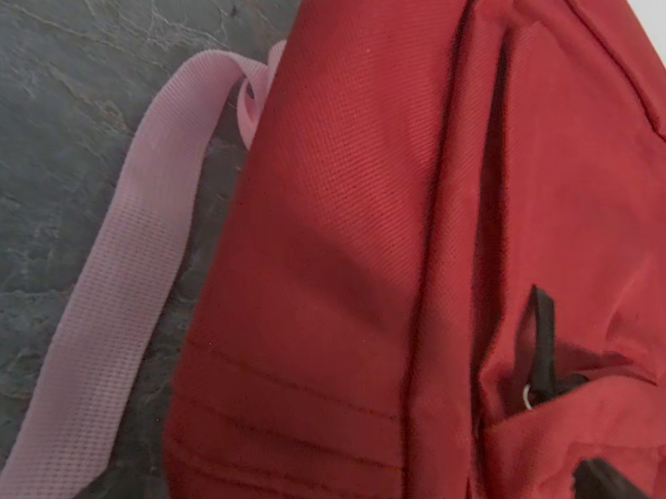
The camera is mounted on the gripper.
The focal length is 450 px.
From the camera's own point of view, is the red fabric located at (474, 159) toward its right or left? right
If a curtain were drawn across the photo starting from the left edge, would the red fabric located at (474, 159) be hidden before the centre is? no
